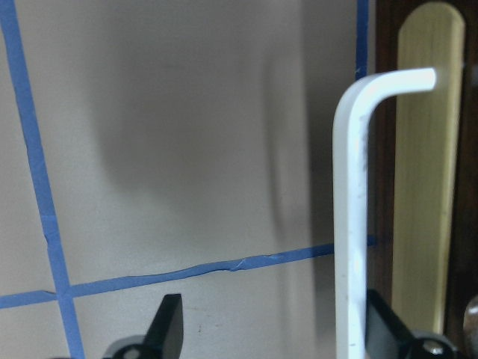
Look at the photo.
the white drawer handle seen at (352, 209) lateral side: Right
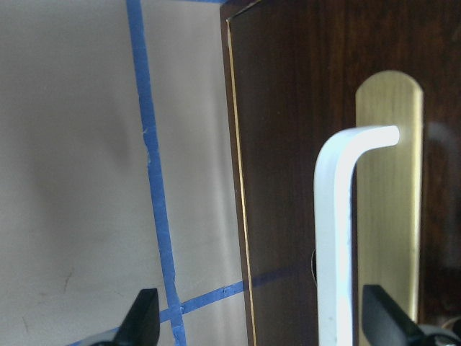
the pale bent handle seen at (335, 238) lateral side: Right
